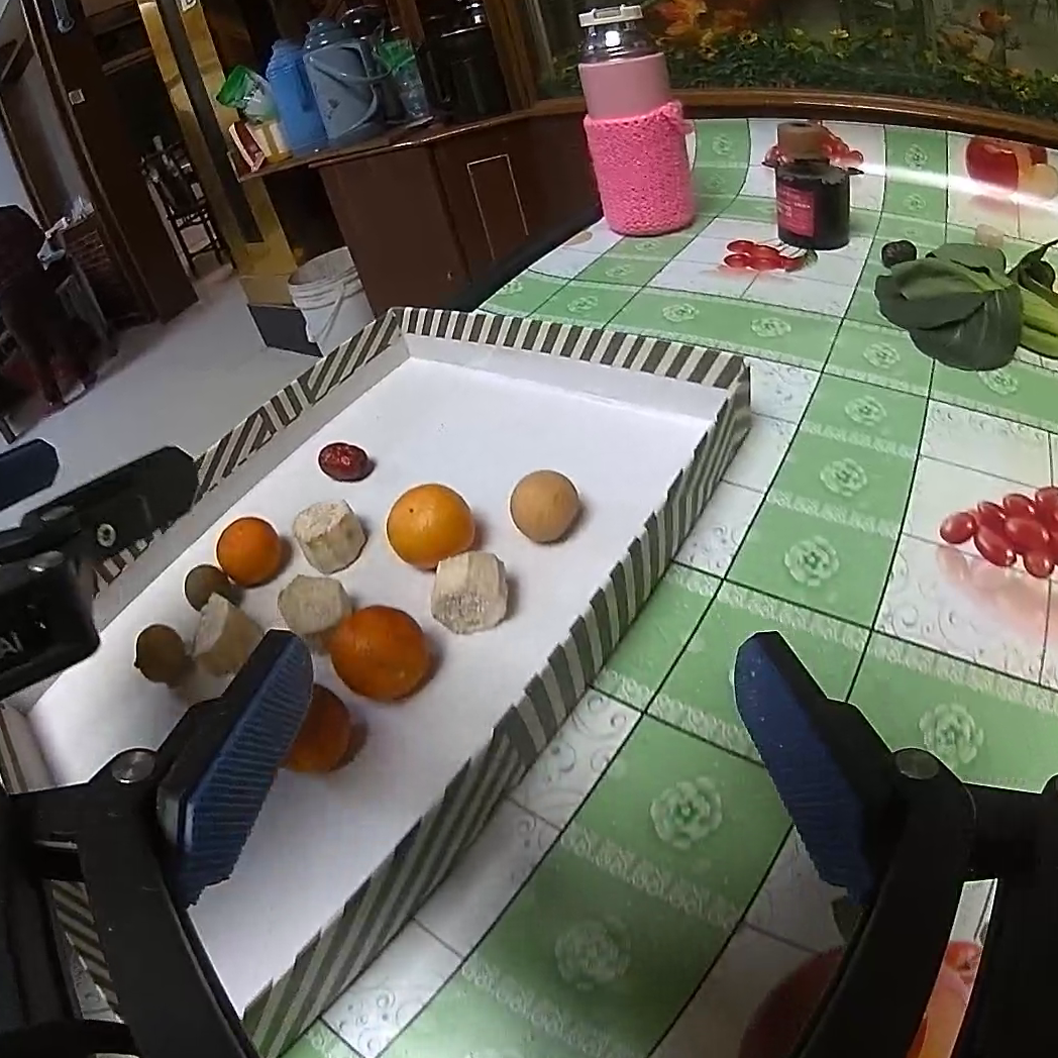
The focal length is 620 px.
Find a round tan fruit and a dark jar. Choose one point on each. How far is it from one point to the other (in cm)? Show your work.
Round tan fruit: at (545, 506), depth ~ 23.4 cm
Dark jar: at (815, 192), depth ~ 37.0 cm
Difference across the image ~ 28.7 cm
Depth difference = 37.0 - 23.4 = 13.6 cm
Distance = sqrt(difference across the image**2 + depth difference**2) = sqrt(28.7**2 + 13.6**2) = 31.8 cm
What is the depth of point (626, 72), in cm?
38.2
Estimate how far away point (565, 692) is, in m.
0.177
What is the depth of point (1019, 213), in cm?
36.2
